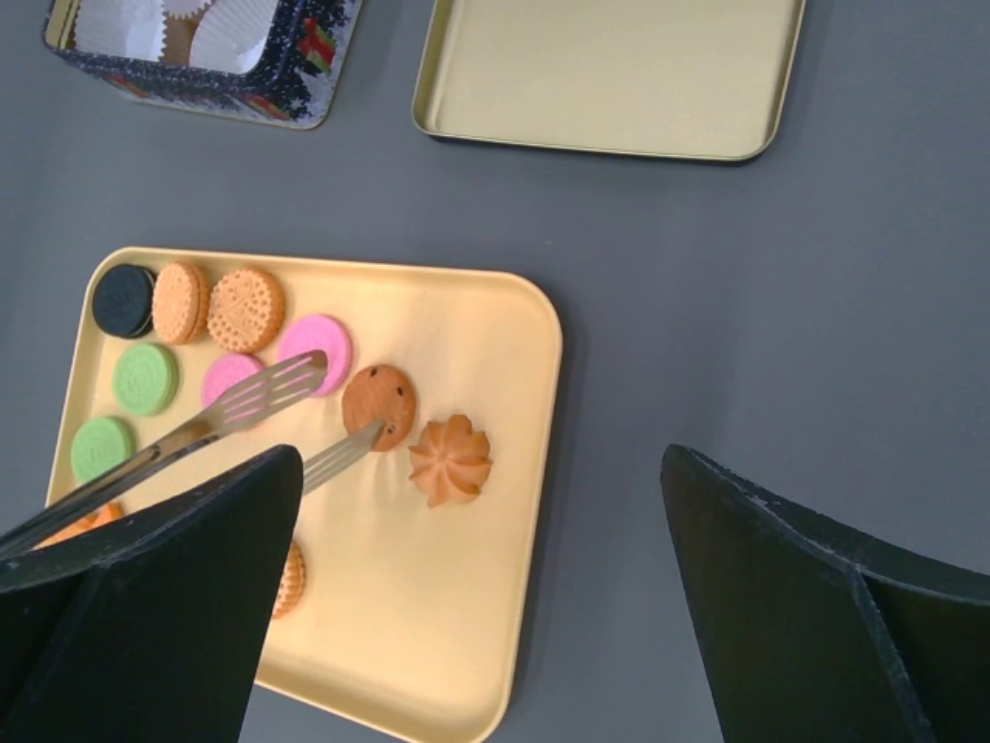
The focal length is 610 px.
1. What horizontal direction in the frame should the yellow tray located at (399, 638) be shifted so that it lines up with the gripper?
Right.
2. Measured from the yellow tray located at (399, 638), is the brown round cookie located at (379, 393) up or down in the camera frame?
Up.
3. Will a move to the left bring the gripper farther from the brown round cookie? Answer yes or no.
No.
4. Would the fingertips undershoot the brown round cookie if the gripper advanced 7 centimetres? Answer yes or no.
Yes.
